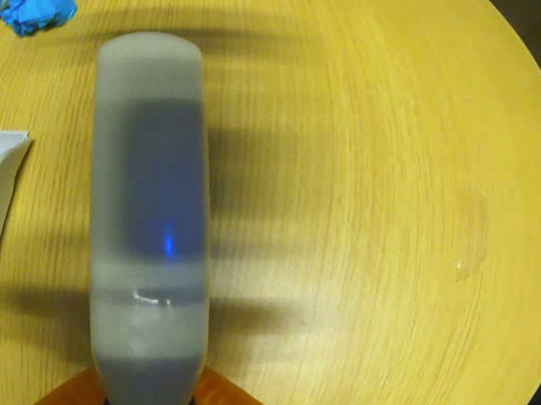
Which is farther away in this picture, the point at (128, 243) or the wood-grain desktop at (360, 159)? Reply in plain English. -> Measured from the camera, the farther of the point at (128, 243) and the wood-grain desktop at (360, 159) is the wood-grain desktop at (360, 159).
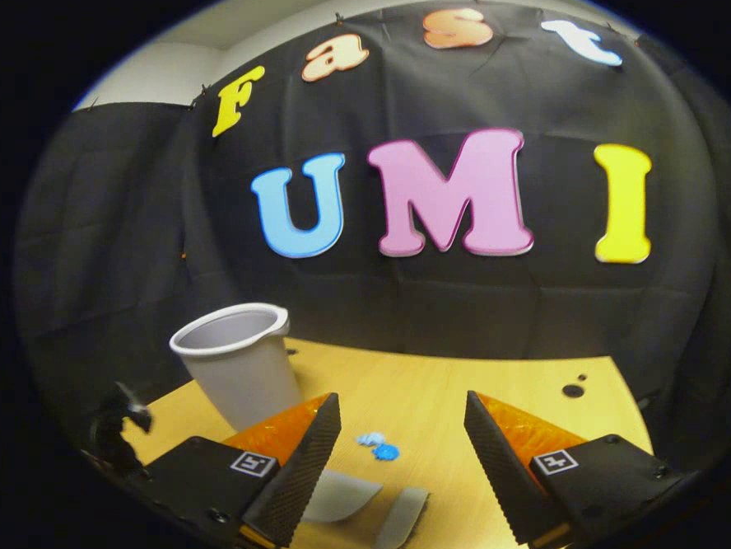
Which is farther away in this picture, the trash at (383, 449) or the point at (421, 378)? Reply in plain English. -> Measured from the camera, the farther of the trash at (383, 449) and the point at (421, 378) is the point at (421, 378).
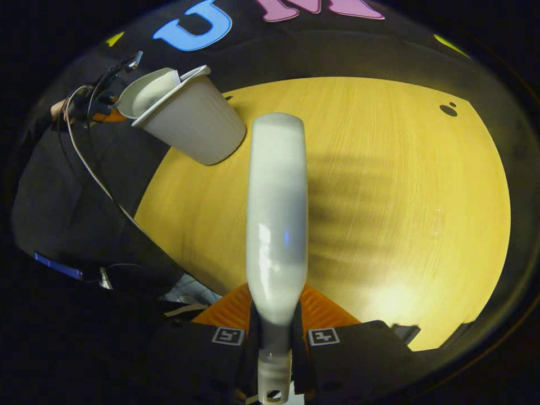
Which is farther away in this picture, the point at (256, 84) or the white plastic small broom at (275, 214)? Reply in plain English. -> Measured from the camera, the farther of the point at (256, 84) and the white plastic small broom at (275, 214) is the point at (256, 84).
